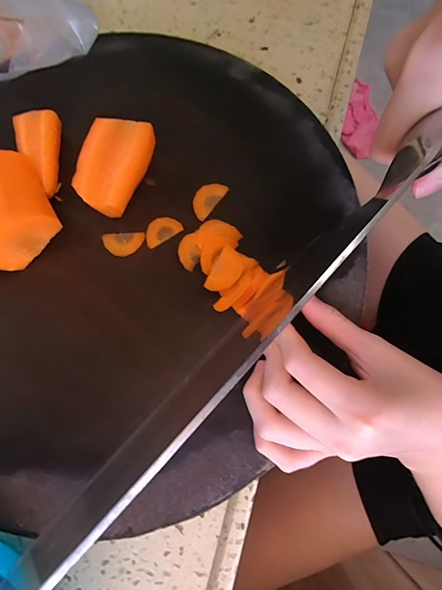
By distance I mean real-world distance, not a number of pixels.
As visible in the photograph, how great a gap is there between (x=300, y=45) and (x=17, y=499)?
40.8 cm

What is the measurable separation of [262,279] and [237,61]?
0.573 feet

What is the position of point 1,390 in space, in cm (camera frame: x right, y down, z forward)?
(-13.1, 5.7, 19.2)

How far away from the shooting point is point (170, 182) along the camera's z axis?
22.2 cm

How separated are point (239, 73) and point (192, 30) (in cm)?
11.7

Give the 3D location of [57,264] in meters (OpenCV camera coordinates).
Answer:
(-0.107, -0.020, 0.211)

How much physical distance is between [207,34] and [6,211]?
259 mm

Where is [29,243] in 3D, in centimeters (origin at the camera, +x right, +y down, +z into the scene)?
(-11.6, -3.1, 19.5)

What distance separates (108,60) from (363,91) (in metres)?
1.33

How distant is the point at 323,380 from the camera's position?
153 mm

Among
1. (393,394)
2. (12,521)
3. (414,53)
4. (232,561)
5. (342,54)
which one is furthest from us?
(342,54)

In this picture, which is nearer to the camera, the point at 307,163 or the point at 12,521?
the point at 12,521

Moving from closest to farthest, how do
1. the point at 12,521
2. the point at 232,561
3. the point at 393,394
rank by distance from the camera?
the point at 393,394
the point at 12,521
the point at 232,561

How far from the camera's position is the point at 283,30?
302 mm

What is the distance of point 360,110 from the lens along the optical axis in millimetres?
1263

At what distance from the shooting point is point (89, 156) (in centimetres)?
20.9

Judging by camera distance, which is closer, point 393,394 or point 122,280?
point 393,394

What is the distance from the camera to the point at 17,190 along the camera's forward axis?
0.19 m

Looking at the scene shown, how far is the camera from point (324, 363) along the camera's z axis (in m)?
0.16

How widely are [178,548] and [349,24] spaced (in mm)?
456

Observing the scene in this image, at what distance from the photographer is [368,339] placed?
0.18 metres

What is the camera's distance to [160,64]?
0.24 metres

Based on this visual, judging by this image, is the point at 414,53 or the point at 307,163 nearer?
the point at 414,53
